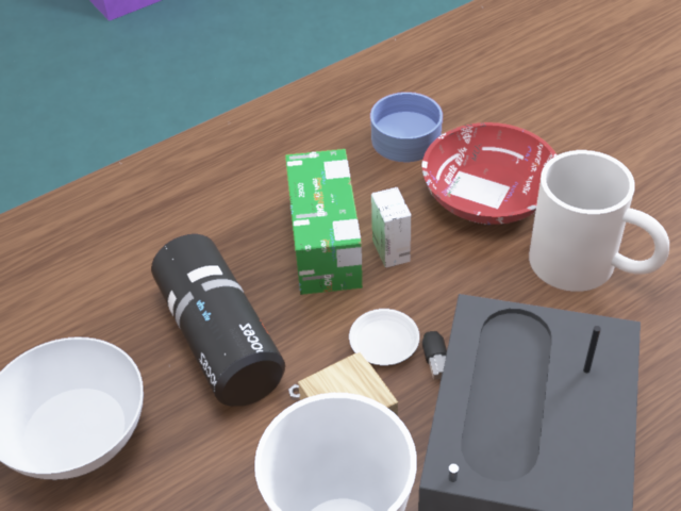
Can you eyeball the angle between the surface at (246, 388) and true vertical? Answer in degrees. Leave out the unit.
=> 0
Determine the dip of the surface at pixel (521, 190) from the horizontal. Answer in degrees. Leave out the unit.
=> 0
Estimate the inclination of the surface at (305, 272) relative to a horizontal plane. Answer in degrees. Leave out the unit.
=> 90
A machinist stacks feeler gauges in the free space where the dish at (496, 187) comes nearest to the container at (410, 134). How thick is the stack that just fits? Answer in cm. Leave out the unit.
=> 1.1
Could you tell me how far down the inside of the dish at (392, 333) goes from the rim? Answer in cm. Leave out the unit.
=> 0.6
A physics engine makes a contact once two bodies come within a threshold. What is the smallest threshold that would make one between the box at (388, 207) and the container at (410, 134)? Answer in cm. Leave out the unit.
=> 8.7
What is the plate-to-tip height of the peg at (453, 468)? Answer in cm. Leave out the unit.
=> 1.1
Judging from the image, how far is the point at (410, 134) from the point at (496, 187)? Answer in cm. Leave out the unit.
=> 9.6
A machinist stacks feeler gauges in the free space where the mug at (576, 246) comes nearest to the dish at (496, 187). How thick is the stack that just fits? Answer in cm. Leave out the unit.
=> 0.6
